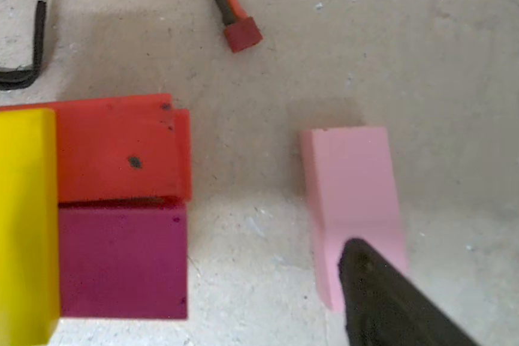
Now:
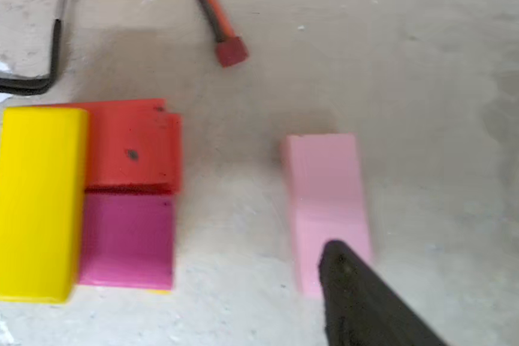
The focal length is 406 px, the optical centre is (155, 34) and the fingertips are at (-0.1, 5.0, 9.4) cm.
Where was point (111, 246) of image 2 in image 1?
[114, 269]
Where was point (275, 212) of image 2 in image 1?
[295, 215]
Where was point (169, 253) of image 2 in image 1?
[184, 274]
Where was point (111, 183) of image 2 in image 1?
[111, 196]
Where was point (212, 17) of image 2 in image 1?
out of view
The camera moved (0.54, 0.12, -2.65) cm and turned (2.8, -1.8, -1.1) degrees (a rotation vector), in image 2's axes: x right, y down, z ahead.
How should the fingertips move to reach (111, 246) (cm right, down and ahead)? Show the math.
Same point in image 1: (114, 269)
Lens distortion: small
Corrected for the turn = (114, 269) rotated by (-2.8, 1.8, 1.1) degrees = (121, 295)
Disparity in y = 295 - 246 = 49 px
Pixels from centre = 295 - 34 = 261 px
Depth = (focal length · move down - pixels from centre · move ahead) / disparity = (406 · 0.12 - 261 · (-2.65)) / 49 = (48.72 - (-691.65)) / 49 = 740.37 / 49 = 15.1 cm
Right of the camera ≈ -1.6 cm
Down from the camera ≈ 7.4 cm
Offset = (right, down, depth) - fingertips = (-1.6, 7.4, 15.1) - (-0.1, 5.0, 9.4) = (-1.5, 2.4, 5.7) cm
Is that point where the fingertips would close? no
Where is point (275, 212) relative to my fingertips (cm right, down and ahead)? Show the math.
Same point in image 1: (295, 215)
Lens distortion: small
Corrected for the turn = (295, 215) rotated by (-2.8, 1.8, 1.1) degrees = (309, 245)
Disparity in x = 309 - 275 = 34 px
Pixels from centre = 309 - 155 = 154 px
Depth = (focal length · move right - pixels from centre · move ahead) / disparity = (406 · 0.54 - 154 · (-2.65)) / 34 = (219.24 - (-408.1)) / 34 = 627.34 / 34 = 18.5 cm
Right of the camera ≈ 5.4 cm
Down from the camera ≈ 7.6 cm
Offset = (right, down, depth) - fingertips = (5.4, 7.6, 18.5) - (-0.1, 5.0, 9.4) = (5.5, 2.6, 9.1) cm
Is that point where the fingertips would close? no
